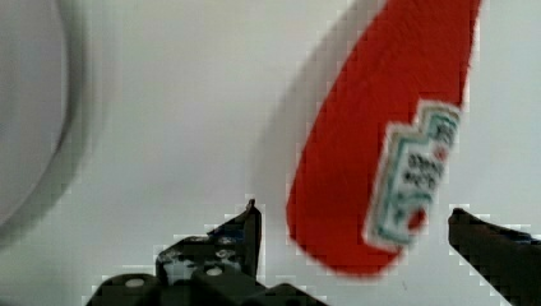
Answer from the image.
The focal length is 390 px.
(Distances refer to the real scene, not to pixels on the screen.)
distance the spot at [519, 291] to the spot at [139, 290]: 113 millimeters.
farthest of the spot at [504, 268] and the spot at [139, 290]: The spot at [504, 268].
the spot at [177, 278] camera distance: 105 millimeters.
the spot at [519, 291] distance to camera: 123 millimeters.
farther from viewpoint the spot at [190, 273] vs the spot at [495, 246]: The spot at [495, 246].
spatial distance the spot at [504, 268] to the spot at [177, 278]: 106 millimeters.
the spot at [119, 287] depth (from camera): 95 millimeters.
